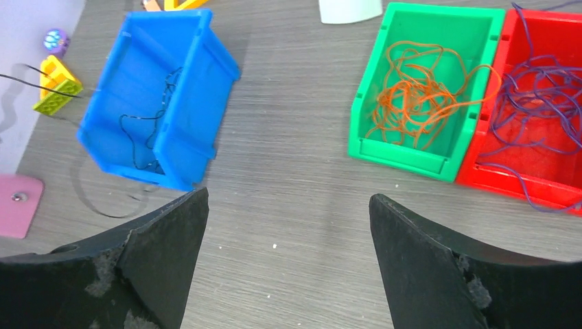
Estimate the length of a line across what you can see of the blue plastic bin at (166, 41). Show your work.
Actual size ≈ 17.6 cm
Edge pixels: (102, 73), (223, 111)
Size in the image = √((223 - 102)² + (111 - 73)²) = 127 px
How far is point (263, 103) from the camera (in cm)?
45.7
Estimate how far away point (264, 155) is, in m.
0.43
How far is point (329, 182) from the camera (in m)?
0.39
